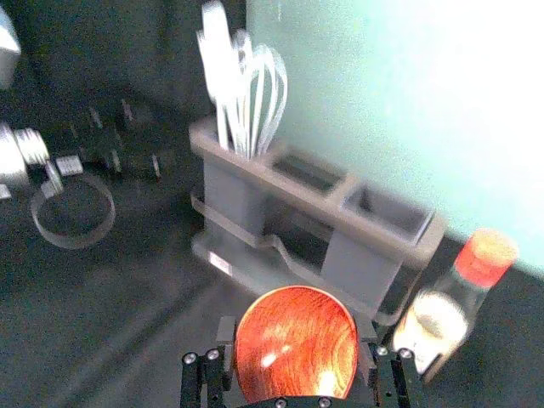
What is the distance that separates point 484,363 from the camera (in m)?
0.35

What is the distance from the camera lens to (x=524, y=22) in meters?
0.57

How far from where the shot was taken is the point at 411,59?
2.274 feet

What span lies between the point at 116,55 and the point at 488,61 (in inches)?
30.34

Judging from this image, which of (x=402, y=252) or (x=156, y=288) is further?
(x=156, y=288)

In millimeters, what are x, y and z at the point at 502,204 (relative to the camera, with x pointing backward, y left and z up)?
(-722, -504, 1)

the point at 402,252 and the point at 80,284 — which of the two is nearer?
the point at 402,252

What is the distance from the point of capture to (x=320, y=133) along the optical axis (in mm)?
901

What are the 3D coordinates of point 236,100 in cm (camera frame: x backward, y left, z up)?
(-29.6, 3.1, 9.2)

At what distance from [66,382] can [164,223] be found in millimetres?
207

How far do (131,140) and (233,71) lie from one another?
0.602 feet

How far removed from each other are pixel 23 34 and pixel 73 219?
0.43 meters

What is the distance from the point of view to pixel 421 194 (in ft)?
2.69

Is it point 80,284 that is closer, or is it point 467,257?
point 467,257

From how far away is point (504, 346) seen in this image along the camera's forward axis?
0.37 m

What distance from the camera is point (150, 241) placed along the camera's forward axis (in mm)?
419

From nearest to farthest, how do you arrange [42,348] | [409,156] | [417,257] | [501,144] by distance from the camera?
[417,257], [42,348], [501,144], [409,156]

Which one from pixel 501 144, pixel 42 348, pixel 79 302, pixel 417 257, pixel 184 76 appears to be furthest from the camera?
pixel 184 76

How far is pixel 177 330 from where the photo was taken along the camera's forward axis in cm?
33.5

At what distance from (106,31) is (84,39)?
49 mm

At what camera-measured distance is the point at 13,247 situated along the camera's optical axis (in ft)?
1.28

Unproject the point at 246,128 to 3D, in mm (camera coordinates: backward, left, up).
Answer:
(-311, 23, 71)

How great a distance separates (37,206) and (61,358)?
0.733 feet
